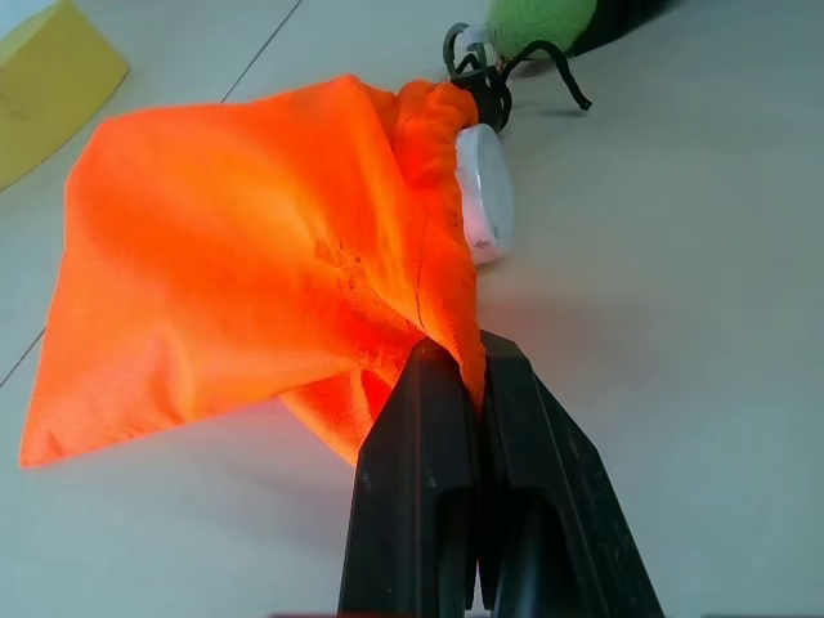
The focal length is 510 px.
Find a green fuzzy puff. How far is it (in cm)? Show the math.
Pixel: (516, 22)
Edge pixels: (488, 29), (585, 29)
Size in pixels = 585 - 488 = 97 px
True size ≈ 3.3 cm
Distance = focal length * true size / size in pixels = 510 * 3.3 / 97 = 17.4 cm
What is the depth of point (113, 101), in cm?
33.1
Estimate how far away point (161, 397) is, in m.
0.150
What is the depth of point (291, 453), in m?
0.130
